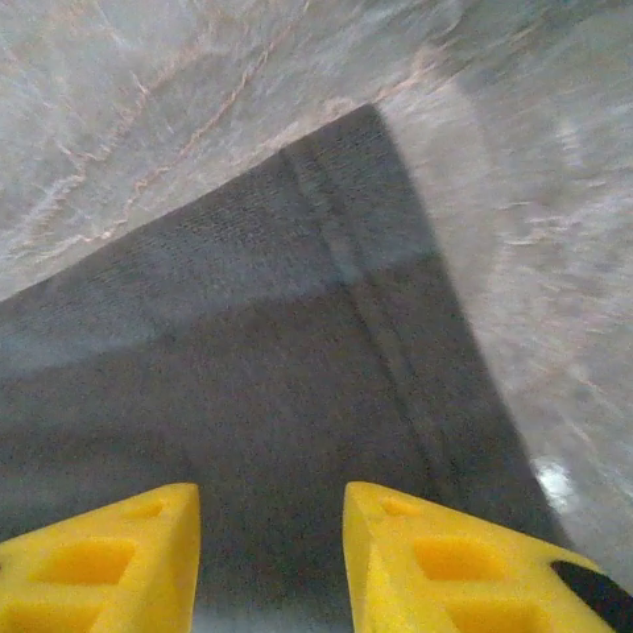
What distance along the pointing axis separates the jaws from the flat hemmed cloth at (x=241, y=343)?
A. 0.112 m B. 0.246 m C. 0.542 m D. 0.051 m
D
